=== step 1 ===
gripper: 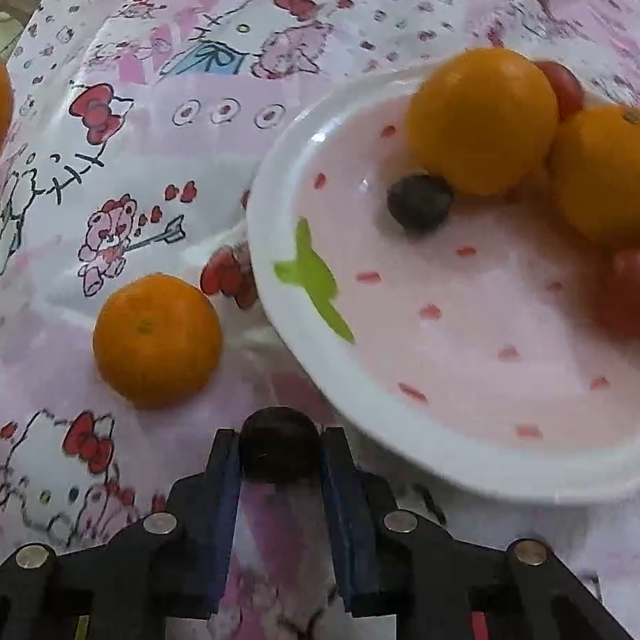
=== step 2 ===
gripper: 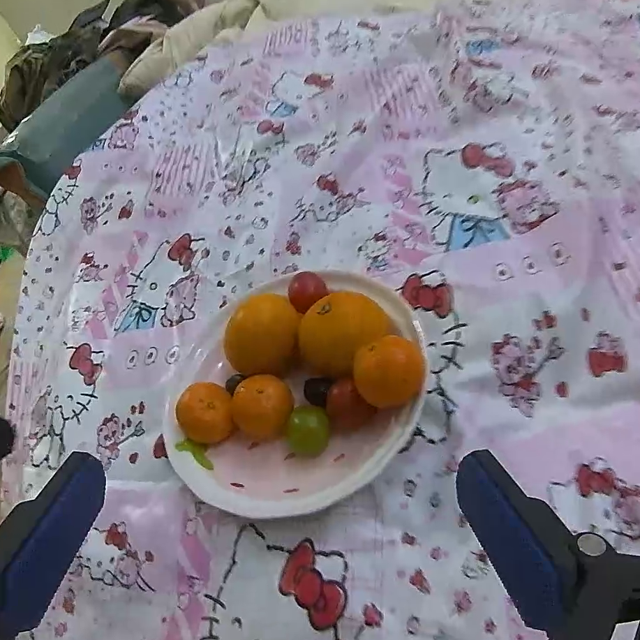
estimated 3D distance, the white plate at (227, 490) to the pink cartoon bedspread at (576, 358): 24 centimeters
